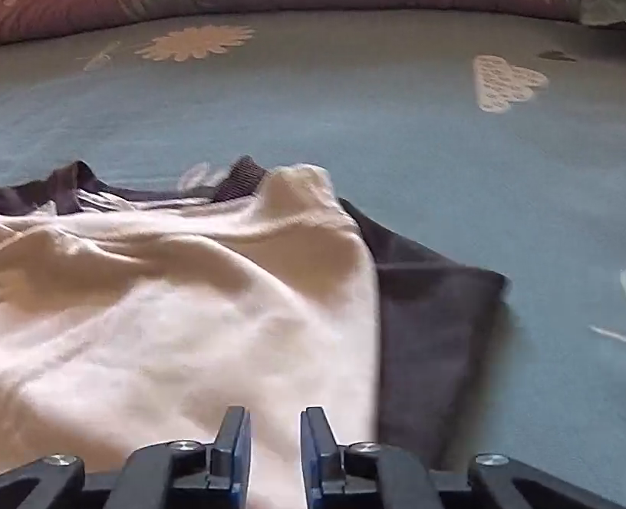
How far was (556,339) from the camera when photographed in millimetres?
255

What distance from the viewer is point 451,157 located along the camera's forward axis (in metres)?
0.391

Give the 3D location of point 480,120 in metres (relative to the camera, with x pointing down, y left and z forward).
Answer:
(-0.107, -0.133, 0.431)

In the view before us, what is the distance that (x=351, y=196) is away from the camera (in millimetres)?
366

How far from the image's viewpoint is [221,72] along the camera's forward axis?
58.5 centimetres

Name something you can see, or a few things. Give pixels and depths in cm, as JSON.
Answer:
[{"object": "brown sleeve", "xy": [432, 330], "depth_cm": 25.4}]

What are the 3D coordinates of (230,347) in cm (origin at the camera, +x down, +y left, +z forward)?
(4.1, 3.7, 25.0)

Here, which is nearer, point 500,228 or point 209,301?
point 209,301

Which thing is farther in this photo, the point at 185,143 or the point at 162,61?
the point at 162,61

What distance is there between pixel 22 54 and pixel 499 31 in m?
0.740

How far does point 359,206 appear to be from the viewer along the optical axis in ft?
1.162

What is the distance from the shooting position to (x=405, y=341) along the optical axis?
0.253 m

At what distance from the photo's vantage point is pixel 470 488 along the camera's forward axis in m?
0.085

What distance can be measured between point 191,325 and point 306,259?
6.8cm

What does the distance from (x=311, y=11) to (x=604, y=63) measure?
40.2cm

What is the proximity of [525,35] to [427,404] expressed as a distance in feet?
1.707

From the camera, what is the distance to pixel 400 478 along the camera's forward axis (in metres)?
0.086

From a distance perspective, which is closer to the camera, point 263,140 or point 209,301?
point 209,301
